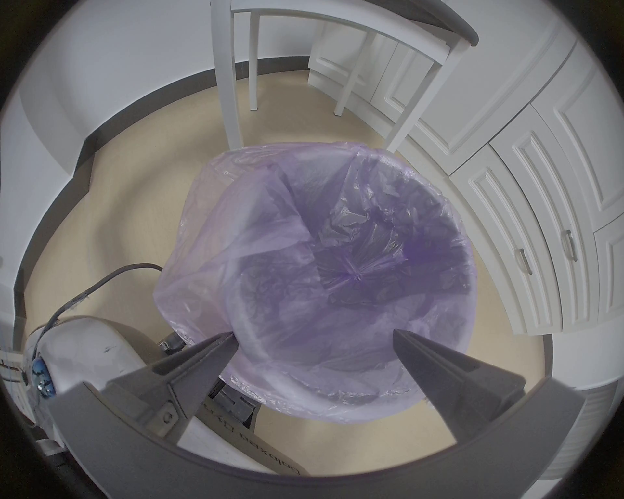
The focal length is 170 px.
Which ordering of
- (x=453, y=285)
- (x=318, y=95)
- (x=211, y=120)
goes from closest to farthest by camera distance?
1. (x=453, y=285)
2. (x=211, y=120)
3. (x=318, y=95)

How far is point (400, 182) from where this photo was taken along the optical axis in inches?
6.34

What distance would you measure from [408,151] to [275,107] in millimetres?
528

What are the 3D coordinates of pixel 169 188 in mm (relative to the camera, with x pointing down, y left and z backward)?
(-161, 371, -343)

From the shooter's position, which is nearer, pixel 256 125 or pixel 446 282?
pixel 446 282

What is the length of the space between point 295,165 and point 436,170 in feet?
1.997

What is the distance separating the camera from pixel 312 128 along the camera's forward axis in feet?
1.650

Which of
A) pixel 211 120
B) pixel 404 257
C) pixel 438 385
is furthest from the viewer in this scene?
pixel 211 120

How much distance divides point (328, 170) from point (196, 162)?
0.441 meters

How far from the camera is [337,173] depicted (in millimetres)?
157

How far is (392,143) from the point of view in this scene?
0.310m

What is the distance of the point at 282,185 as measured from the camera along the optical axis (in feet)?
0.417

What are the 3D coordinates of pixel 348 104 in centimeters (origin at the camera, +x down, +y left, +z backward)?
(-62.5, -15.8, -57.4)

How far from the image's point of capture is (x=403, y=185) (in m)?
0.162

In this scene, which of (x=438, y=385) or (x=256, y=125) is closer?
(x=438, y=385)

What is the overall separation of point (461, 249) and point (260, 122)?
2.101 feet

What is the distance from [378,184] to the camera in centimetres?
17.1

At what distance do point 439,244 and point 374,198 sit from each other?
0.092m

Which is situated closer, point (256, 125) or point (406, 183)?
point (406, 183)

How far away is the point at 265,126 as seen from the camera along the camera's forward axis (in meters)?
0.469

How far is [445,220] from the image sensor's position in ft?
0.495

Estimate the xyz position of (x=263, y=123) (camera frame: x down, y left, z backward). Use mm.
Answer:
(-427, 163, -474)

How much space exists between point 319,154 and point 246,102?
0.678 meters
